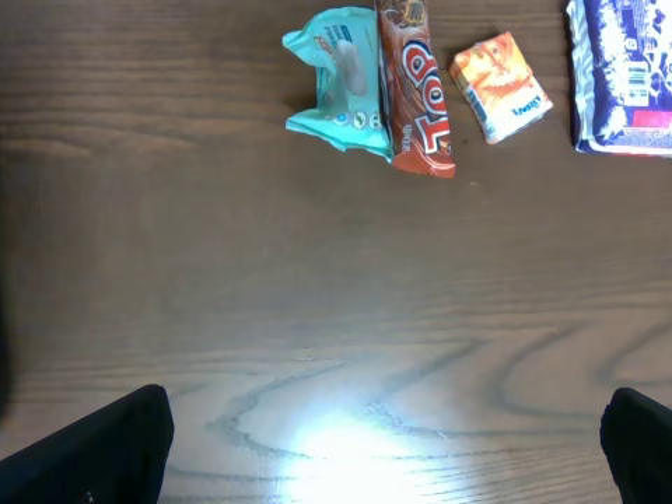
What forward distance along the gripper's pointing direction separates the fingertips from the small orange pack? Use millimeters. In the gripper's forward direction, the gap from the tips to the small orange pack measures 297 mm.
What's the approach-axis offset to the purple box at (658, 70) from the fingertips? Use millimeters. Moving straight along its axis, the tool tip reaches the level of the purple box after 287 mm.
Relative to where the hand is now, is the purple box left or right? In this image, the purple box sits on the gripper's right.
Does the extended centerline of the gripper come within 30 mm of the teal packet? No.
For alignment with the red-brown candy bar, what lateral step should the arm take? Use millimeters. Compared with the fingertips, the red-brown candy bar sits off to the side by 23 mm right.
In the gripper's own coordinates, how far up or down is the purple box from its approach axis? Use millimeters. In the end effector frame, the vertical misalignment between the approach axis and the purple box is 47 mm up.
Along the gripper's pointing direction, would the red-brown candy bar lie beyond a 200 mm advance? Yes.
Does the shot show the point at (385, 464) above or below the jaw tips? In the shot, the point at (385, 464) is below the jaw tips.
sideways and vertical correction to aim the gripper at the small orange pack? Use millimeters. The sideways and vertical offset from the gripper's axis to the small orange pack is 90 mm right and 34 mm up.
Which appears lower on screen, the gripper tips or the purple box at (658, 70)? The gripper tips are lower in the image.
